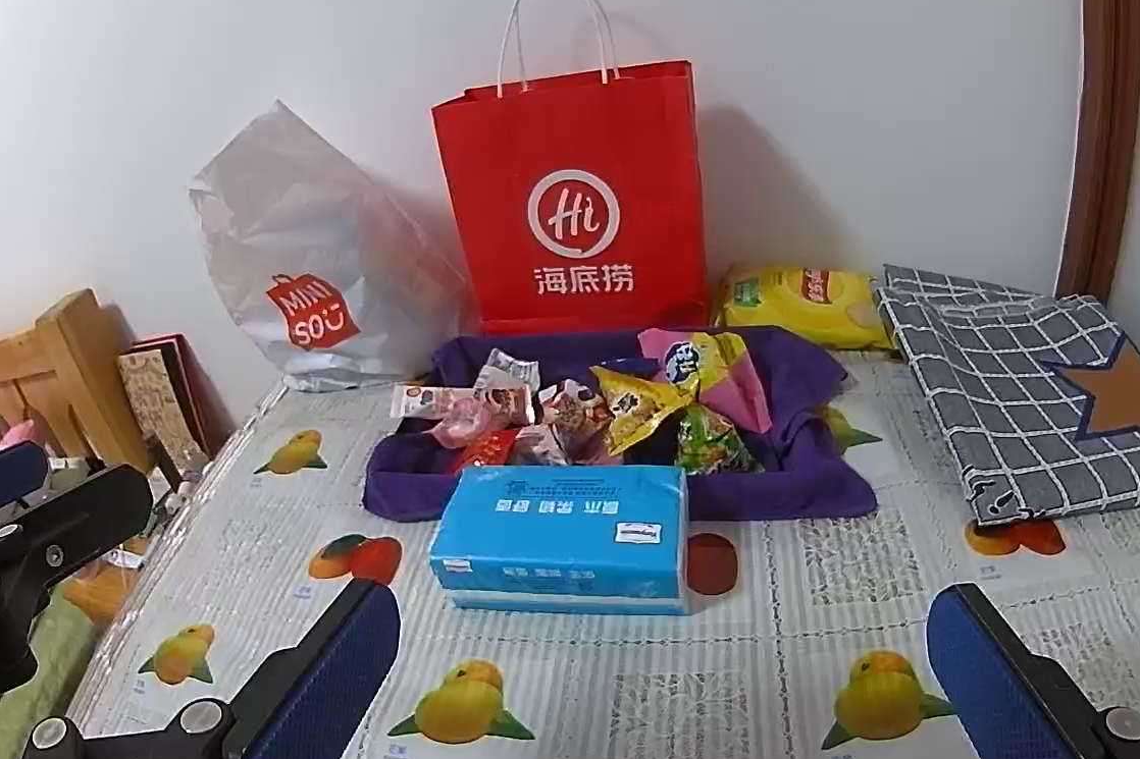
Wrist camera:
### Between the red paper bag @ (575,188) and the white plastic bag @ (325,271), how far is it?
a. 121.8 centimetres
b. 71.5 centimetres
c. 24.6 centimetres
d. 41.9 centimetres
c. 24.6 centimetres

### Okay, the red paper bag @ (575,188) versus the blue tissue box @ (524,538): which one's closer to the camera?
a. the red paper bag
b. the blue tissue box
b. the blue tissue box

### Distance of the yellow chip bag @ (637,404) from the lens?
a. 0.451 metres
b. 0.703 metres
a. 0.451 metres

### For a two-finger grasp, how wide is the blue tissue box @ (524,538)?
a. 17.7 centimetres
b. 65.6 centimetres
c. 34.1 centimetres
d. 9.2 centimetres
d. 9.2 centimetres

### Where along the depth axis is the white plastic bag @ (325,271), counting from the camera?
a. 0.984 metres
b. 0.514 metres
b. 0.514 metres

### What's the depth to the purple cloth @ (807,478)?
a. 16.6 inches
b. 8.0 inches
a. 16.6 inches

